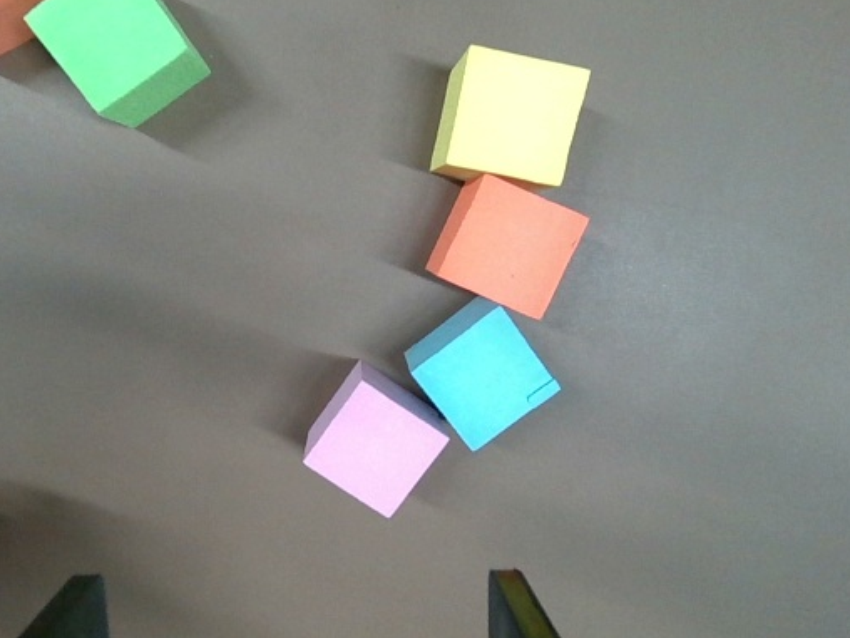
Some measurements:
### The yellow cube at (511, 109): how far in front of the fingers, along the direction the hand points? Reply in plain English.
The yellow cube at (511, 109) is 18.6 centimeters ahead.

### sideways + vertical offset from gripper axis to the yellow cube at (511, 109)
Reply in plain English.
Move the gripper 9.9 centimeters right and 16.0 centimeters up.

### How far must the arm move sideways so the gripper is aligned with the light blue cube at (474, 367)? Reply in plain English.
Maybe 8.6 centimeters right.

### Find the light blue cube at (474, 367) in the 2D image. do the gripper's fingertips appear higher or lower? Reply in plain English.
The gripper's fingertips are lower in the 2D image.

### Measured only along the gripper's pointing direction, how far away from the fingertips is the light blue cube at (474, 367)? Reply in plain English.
Still 19.7 centimeters.

